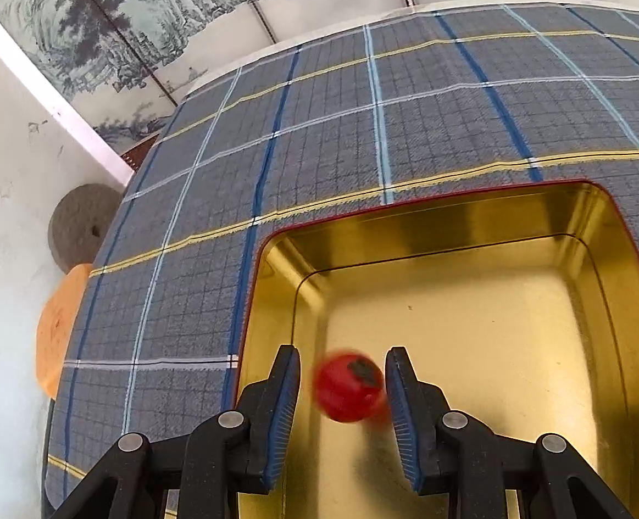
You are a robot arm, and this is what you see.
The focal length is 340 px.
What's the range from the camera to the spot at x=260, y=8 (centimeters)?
83 cm
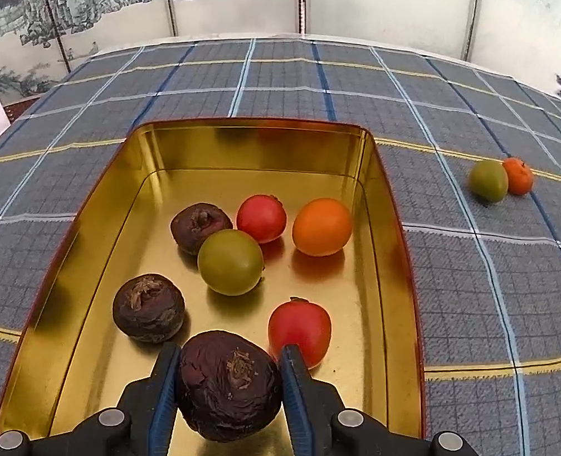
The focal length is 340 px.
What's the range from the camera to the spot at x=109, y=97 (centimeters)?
39 cm
